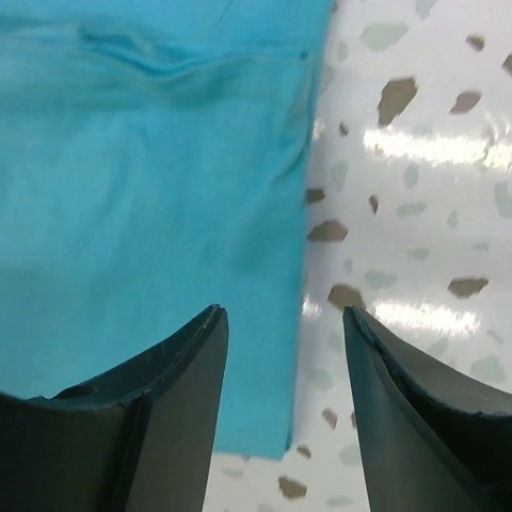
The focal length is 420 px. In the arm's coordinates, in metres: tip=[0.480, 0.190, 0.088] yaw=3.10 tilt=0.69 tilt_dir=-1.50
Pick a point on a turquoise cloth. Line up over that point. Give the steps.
Turquoise cloth: at (124, 149)
Where the gripper would land: (297, 273)
Error right in the picture ≈ -0.085 m
Error up in the picture ≈ 0.062 m
Picture right, in the arm's axes = (cos(yaw), sin(yaw)) = (cos(3.10), sin(3.10)) = (-0.999, 0.042)
Picture up, in the arm's axes = (-sin(yaw), cos(yaw)) = (-0.042, -0.999)
Move = error right × picture right + error up × picture up = -0.085 × (-0.999, 0.042) + 0.062 × (-0.042, -0.999) = (0.082, -0.066) m
New position = tip + move = (0.480, 0.190) + (0.082, -0.066) = (0.562, 0.124) m
Length of the move = √(0.082² + (-0.066)²) = 0.105 m
Lined up already (within 0.02 m)? 0.105 ≥ 0.02, so no
